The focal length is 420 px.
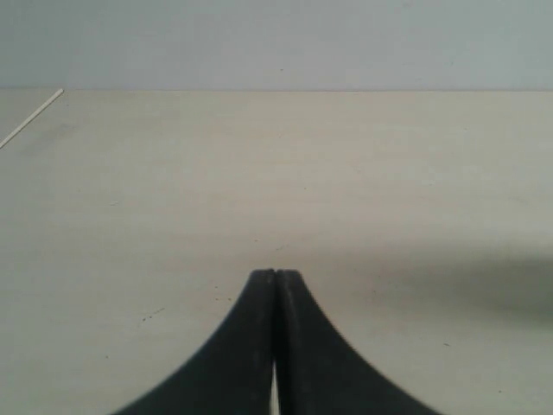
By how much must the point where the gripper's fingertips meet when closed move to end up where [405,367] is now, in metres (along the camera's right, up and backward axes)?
(0.085, -0.087, -0.165)

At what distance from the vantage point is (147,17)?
60.0 cm

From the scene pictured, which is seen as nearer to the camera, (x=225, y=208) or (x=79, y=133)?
(x=225, y=208)

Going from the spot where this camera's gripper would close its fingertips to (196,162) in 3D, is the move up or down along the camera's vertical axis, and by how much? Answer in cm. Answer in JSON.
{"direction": "up", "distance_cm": 6.1}

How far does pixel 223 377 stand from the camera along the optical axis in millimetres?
68

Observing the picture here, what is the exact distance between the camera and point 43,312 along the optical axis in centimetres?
32.5

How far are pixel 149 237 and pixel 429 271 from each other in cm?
24.7

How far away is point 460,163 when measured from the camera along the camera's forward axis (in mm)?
485

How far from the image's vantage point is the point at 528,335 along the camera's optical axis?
304mm

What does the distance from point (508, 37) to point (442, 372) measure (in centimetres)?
50.8

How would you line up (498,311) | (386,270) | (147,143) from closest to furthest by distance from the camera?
(498,311) → (386,270) → (147,143)

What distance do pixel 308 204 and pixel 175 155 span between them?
0.594 ft

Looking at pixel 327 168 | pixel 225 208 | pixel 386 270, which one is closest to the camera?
pixel 386 270

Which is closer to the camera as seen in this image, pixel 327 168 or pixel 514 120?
pixel 327 168

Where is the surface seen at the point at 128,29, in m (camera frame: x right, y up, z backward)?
(-0.209, 0.226, -0.612)

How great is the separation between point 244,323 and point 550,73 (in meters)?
0.71

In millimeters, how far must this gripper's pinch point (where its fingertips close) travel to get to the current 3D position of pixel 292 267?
242

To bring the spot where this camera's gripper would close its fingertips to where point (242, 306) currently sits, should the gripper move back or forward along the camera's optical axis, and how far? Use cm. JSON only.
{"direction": "back", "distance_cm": 2.6}

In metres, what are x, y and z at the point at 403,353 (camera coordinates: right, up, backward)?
(0.088, -0.113, -0.293)

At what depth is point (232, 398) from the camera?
0.06 metres

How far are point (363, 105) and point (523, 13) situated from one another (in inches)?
9.49

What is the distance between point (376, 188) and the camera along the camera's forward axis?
1.473ft

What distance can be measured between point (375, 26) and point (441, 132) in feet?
0.59

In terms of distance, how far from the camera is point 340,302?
329 millimetres

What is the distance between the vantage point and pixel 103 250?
379 mm

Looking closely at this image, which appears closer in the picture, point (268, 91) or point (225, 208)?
point (225, 208)

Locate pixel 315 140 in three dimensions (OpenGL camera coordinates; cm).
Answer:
(5.1, 6.0, -53.4)
